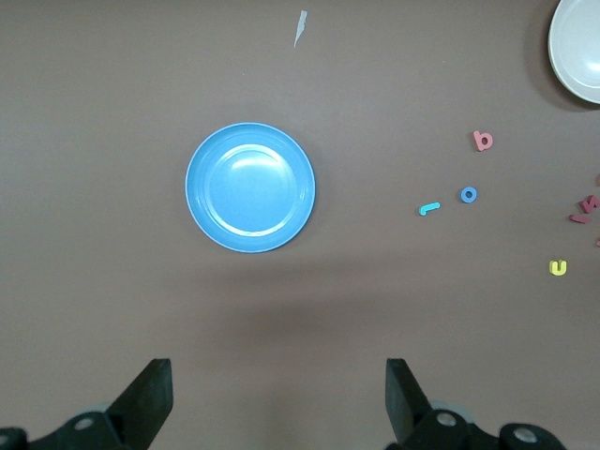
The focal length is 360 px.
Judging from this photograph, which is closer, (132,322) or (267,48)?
(267,48)

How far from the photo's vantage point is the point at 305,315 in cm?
60.3

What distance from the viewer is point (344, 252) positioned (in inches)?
23.24

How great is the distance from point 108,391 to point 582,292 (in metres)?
0.82

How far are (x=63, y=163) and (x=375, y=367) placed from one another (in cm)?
60.7

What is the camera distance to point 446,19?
54.3 cm

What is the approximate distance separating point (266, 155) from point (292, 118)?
70 mm

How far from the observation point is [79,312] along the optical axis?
1.971 feet

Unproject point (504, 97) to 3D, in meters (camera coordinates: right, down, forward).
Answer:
(0.314, -0.206, 0.560)

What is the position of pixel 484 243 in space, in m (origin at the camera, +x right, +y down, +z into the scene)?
(0.296, 0.023, 0.590)

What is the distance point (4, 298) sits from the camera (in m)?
0.60

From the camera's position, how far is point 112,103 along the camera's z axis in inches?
21.94

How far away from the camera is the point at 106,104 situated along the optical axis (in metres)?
0.56

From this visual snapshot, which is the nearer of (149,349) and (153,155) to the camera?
(153,155)

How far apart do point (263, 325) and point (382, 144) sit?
0.35 meters

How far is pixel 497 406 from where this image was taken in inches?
24.61

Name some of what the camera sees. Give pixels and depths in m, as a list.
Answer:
- beige-white plate (581,47): 0.546 m
- blue plate (249,188): 0.572 m
